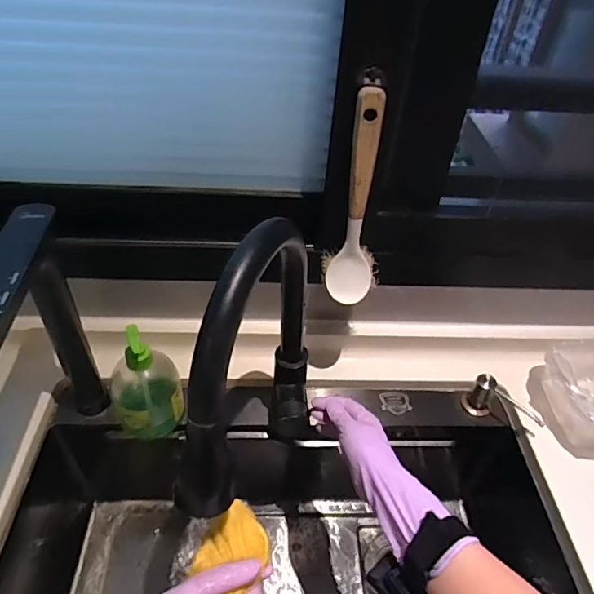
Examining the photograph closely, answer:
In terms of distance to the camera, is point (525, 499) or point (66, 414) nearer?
point (66, 414)

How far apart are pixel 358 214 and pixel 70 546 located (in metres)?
0.62

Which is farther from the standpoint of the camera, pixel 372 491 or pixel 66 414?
pixel 66 414

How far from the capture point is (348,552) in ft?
2.49

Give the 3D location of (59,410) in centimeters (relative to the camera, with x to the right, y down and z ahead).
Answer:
(-32.7, 15.5, 65.9)

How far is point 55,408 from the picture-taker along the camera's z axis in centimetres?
65.4

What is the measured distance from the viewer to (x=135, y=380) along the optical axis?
2.003ft

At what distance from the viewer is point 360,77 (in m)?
0.48

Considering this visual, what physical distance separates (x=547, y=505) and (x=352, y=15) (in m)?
0.61

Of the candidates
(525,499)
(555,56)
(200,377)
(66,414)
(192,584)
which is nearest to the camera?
(200,377)

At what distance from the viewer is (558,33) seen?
205.2 centimetres

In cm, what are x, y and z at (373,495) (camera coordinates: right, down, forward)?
(7.3, 19.1, 46.2)

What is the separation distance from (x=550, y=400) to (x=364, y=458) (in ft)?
1.24

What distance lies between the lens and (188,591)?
15.09 inches

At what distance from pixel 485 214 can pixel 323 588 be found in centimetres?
58.8

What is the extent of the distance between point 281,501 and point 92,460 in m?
0.31

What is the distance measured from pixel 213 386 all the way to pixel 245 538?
16.9cm

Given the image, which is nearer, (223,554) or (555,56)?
(223,554)

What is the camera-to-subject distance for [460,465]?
847mm

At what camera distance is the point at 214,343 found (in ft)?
1.15

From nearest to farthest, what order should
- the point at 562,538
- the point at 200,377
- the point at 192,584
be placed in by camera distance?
1. the point at 200,377
2. the point at 192,584
3. the point at 562,538

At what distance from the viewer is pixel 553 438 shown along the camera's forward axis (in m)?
0.65

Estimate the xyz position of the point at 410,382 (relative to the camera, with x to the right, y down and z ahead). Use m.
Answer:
(0.174, 0.130, 0.733)
